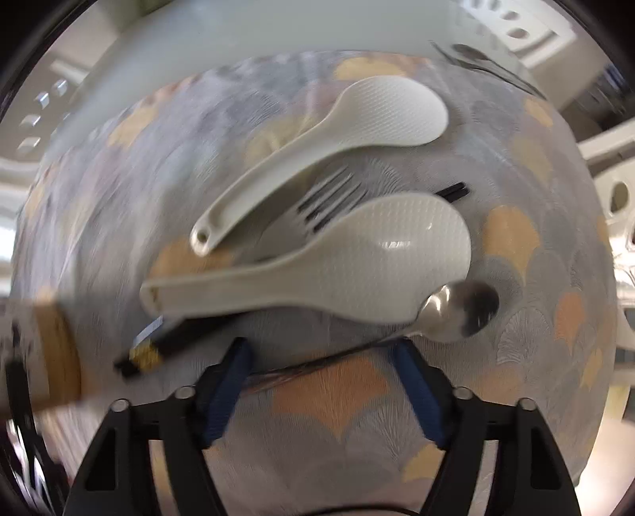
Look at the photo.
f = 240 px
### i need the depth for the mat at (330, 417)
1) 0.11 m
2) 0.18 m
1

### How far away from the viewer does the fork at (330, 195) sit?
1) 0.06 m
2) 0.12 m
3) 0.22 m
2

### What is the direct line distance between the spot at pixel (469, 139) and the metal spoon at (460, 314)?
1) 0.12 m
2) 0.30 m
3) 0.19 m
4) 0.08 m
1

### What distance separates the spot at pixel (311, 189) from the camera?
1) 0.52 m
2) 0.25 m
3) 0.12 m
3

### Next: the metal spoon at (460, 314) or the spot at pixel (469, 139), which is closer to the camera?
1) the metal spoon at (460, 314)
2) the spot at pixel (469, 139)
1

### If I'm looking through this camera, how far away is the spot at pixel (265, 122)?
1) 0.12 m
2) 0.18 m
3) 0.08 m
1

### What's the distance to the spot at pixel (440, 307) from the camera position?
1) 0.11 m
2) 0.06 m
1

